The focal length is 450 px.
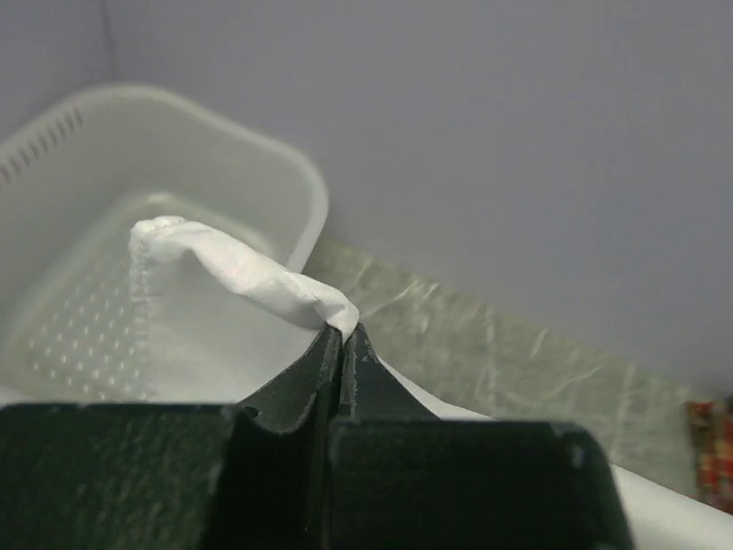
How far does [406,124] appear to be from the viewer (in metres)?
0.475

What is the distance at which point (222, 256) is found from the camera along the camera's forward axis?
6.03 inches

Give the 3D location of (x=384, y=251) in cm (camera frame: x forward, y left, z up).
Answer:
(64.0, -2.8, 3.8)

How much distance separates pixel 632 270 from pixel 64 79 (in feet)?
2.196

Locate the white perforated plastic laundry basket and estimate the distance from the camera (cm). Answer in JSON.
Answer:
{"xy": [69, 126], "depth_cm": 44.6}

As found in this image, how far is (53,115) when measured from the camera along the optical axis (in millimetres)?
433

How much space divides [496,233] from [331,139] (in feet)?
0.757

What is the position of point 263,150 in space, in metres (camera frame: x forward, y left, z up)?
(0.506, 0.114, 0.144)

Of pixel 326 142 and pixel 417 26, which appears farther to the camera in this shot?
pixel 326 142

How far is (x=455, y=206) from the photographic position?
54.3cm

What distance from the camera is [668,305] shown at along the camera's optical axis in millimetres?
568

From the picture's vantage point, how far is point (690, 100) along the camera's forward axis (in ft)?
1.248

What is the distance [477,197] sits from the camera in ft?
1.715

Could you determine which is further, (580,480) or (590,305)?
(590,305)

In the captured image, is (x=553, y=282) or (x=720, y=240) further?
(x=553, y=282)

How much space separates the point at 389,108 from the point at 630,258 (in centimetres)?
33.4

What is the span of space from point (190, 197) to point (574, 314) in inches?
21.37

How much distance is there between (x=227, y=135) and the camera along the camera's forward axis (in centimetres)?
50.6
